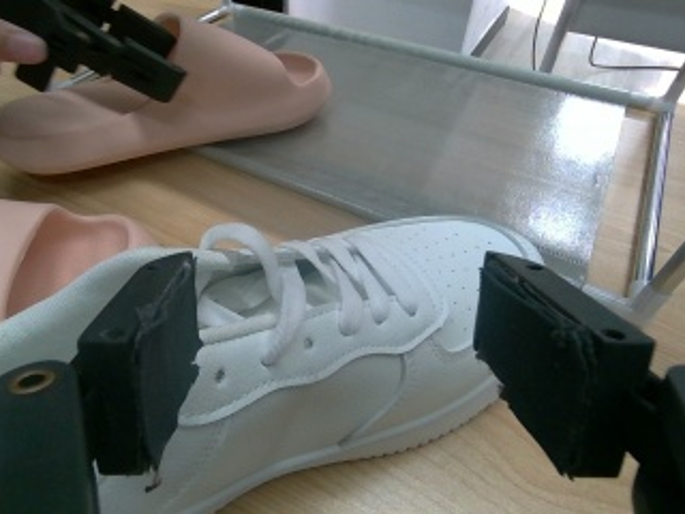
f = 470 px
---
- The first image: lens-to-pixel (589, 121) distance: 406 millimeters
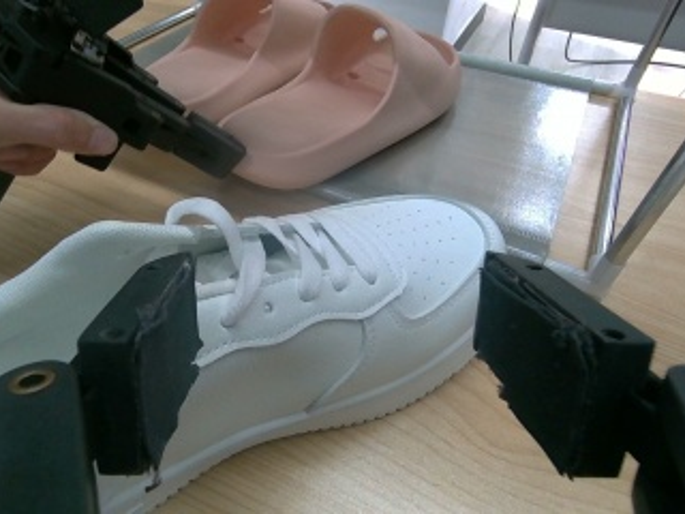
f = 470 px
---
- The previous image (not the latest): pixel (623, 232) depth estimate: 316 millimeters
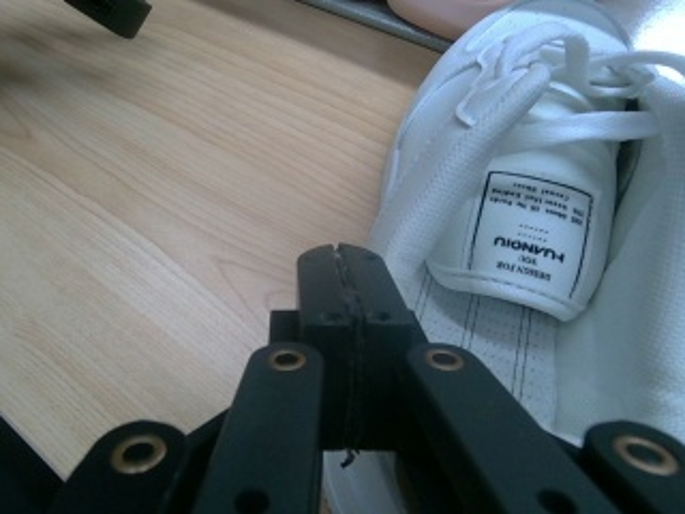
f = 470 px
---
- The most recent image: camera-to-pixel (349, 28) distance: 322 millimeters
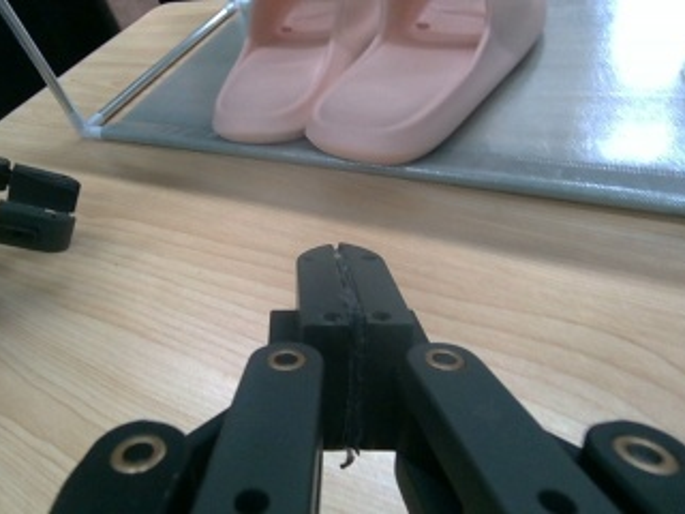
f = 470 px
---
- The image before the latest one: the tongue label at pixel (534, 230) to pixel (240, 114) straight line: 173 millimeters
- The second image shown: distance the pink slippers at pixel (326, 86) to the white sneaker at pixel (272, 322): 262 millimeters
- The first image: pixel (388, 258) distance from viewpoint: 190 millimeters
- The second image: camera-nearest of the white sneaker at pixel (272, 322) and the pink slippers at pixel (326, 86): the white sneaker
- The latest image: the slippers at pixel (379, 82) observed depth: 298 millimeters
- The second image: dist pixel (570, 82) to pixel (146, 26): 444 millimeters
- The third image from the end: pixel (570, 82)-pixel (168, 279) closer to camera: pixel (168, 279)
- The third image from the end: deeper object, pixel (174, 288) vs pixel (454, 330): pixel (454, 330)
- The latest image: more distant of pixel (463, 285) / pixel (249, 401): pixel (463, 285)
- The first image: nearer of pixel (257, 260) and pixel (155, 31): pixel (257, 260)
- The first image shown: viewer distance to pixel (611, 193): 343 millimeters
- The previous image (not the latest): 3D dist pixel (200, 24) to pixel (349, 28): 105 millimeters
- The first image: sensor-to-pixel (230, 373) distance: 121 millimeters
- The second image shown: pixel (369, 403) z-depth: 198 millimeters
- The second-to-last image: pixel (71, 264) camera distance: 199 millimeters
